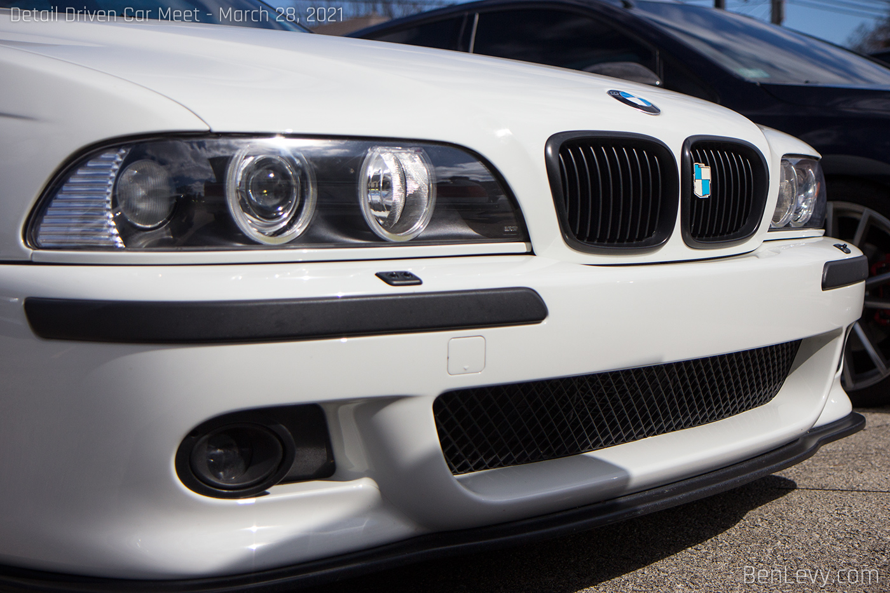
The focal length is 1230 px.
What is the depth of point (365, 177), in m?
1.41
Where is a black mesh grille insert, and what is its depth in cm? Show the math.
Location: (601, 407)
Opposite edges: (440, 439), (787, 372)
Apparent size = sqrt((787 - 440)^2 + (439 - 372)^2) = 353 px
Real size ≈ 44.5 cm
Distance = focal length * real size / apparent size = 1230 * 44.5 / 353 = 155.1 cm
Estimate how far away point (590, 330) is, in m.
1.44
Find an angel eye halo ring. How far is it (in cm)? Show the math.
Location: (271, 193)
Opposite edges: (255, 144), (286, 242)
Apparent size = sqrt((286 - 255)^2 + (242 - 144)^2) = 103 px
Real size ≈ 11.3 cm
Distance = focal length * real size / apparent size = 1230 * 11.3 / 103 = 134.9 cm
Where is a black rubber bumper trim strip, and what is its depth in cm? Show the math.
Location: (278, 316)
Opposite edges: (32, 323), (545, 309)
Apparent size = sqrt((545 - 32)^2 + (323 - 309)^2) = 513 px
Real size ≈ 53.4 cm
Distance = focal length * real size / apparent size = 1230 * 53.4 / 513 = 128.0 cm
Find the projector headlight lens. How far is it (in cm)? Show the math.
Location: (275, 195)
Opposite edges: (40, 202), (510, 195)
Apparent size = sqrt((510 - 40)^2 + (202 - 195)^2) = 470 px
Real size ≈ 51.8 cm
Distance = focal length * real size / apparent size = 1230 * 51.8 / 470 = 135.6 cm
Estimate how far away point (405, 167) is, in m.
1.44
